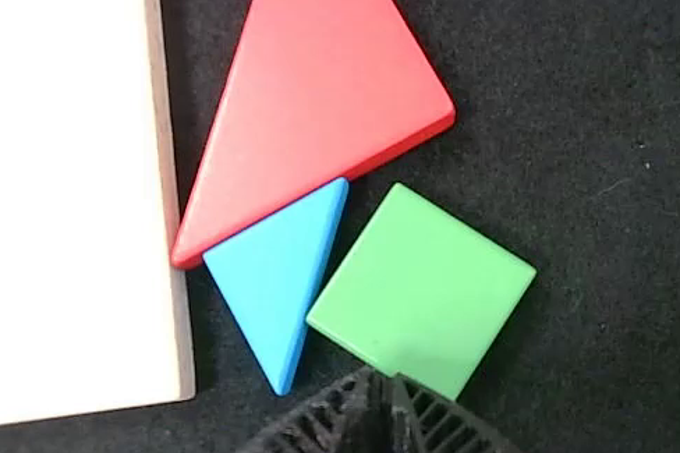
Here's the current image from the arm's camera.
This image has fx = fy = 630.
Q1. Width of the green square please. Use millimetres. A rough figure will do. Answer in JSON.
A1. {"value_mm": 34}

